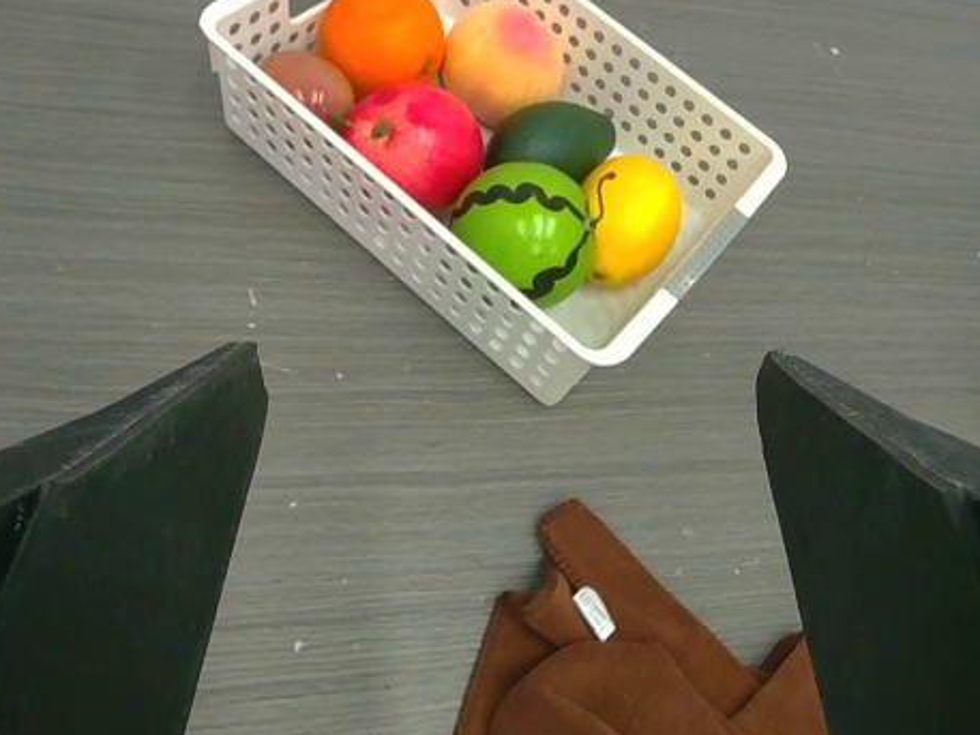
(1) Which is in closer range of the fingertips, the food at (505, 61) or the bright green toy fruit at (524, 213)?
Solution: bright green toy fruit
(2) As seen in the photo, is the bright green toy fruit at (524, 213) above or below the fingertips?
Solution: above
